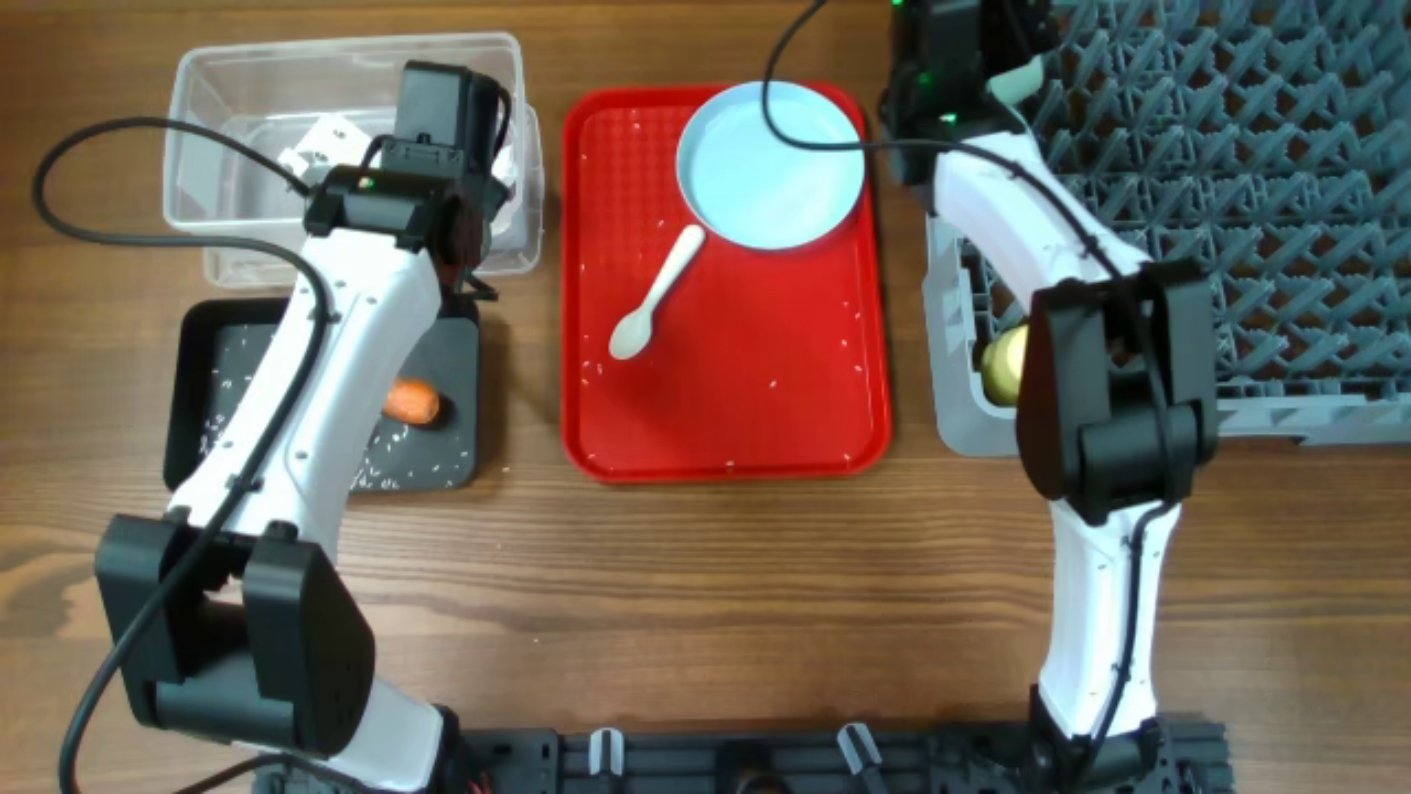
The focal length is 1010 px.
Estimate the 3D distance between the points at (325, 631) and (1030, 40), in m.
0.688
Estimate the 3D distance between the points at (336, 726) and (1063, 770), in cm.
48.9
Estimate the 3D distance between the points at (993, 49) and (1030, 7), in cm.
4.0
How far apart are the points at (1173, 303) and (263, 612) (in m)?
0.469
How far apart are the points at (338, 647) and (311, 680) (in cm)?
2.3
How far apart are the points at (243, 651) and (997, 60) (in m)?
0.691
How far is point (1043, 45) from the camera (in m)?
0.808
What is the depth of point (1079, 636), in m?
0.636
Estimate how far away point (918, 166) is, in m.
0.711
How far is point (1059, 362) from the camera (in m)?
0.536
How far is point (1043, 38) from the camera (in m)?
0.804
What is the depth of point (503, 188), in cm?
75.6
